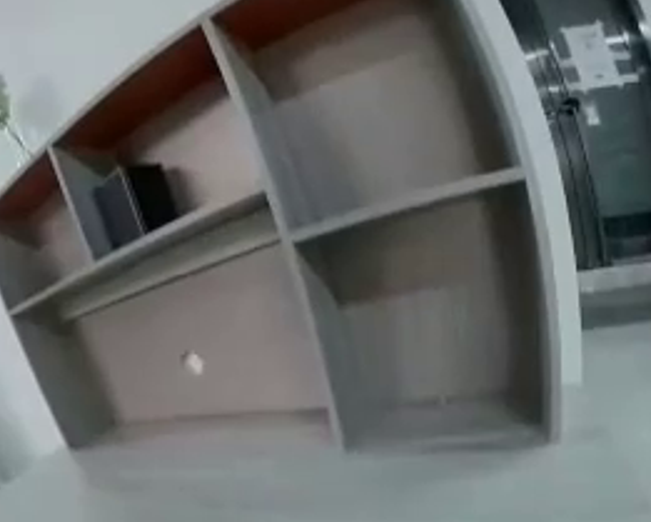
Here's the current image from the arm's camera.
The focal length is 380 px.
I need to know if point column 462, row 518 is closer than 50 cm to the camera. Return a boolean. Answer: True
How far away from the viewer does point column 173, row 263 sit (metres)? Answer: Approximately 0.564 m.
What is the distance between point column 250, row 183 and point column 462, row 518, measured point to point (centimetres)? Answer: Roughly 46.5 cm in a straight line.
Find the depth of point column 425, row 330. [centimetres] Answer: The depth is 49.5 cm.
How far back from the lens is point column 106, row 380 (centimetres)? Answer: Approximately 65.8 cm.
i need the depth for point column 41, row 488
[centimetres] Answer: About 42.1 cm from the camera.
